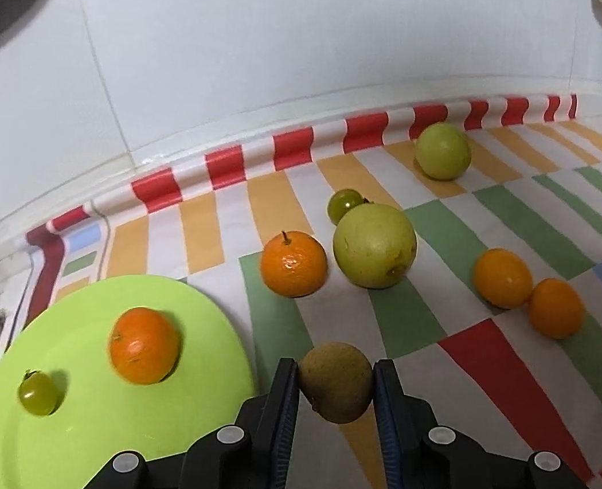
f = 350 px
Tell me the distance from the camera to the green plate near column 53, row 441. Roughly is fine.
6 inches
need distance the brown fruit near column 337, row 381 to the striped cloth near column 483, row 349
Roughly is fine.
4 inches
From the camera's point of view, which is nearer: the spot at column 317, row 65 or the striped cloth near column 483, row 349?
the striped cloth near column 483, row 349
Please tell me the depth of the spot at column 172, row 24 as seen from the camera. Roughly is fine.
10 inches
